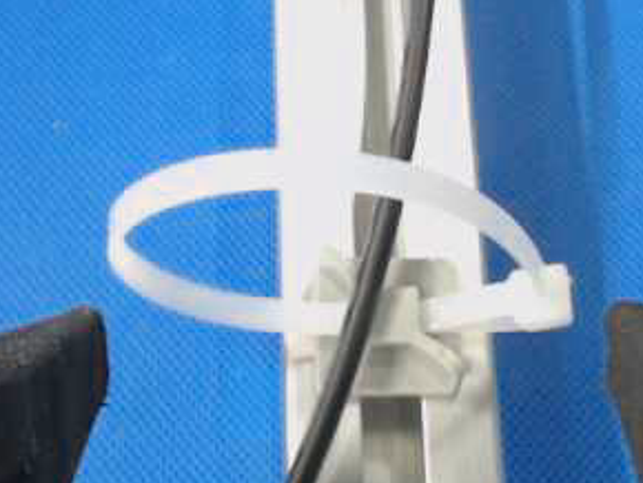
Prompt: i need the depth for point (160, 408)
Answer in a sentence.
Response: The distance between the lens and point (160, 408) is 0.224 meters.

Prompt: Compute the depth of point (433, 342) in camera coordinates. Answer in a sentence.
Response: The distance between the lens and point (433, 342) is 0.190 meters.

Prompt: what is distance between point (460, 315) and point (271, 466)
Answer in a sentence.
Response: Measured point to point, point (460, 315) and point (271, 466) are 0.046 meters apart.

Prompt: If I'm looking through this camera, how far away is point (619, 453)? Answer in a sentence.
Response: Seen from the camera, point (619, 453) lies at a depth of 0.220 meters.

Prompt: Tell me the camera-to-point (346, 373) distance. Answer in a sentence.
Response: The distance from the camera to point (346, 373) is 0.188 meters.

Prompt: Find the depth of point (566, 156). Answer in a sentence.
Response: Relative to the camera, point (566, 156) sits at a depth of 0.242 meters.

